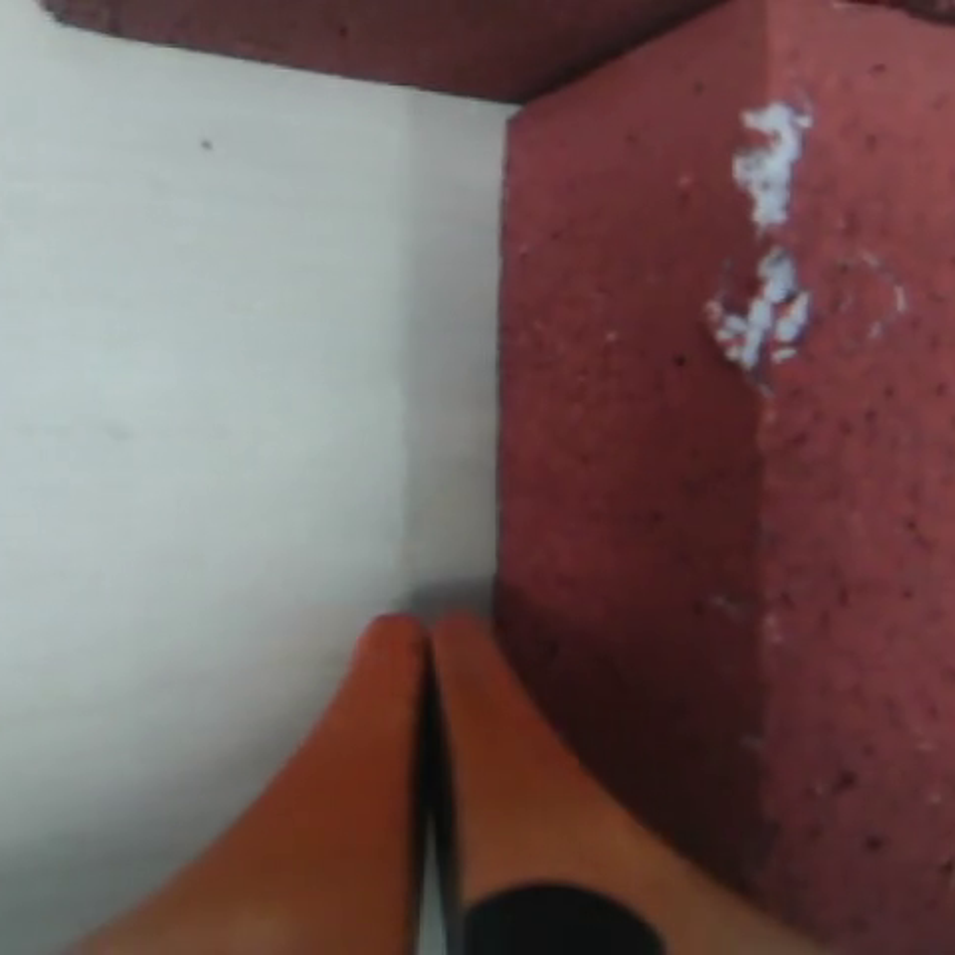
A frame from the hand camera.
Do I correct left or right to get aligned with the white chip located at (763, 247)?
right

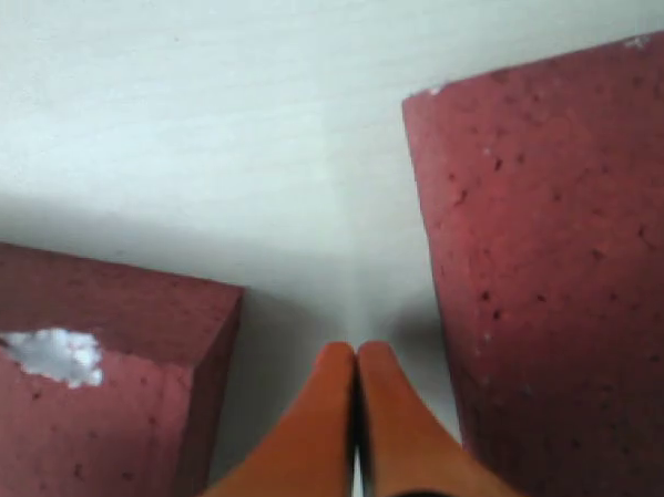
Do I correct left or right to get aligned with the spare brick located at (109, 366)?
left

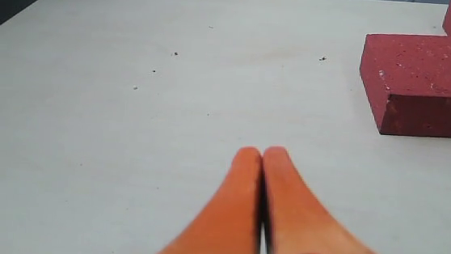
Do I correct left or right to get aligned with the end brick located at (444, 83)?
right

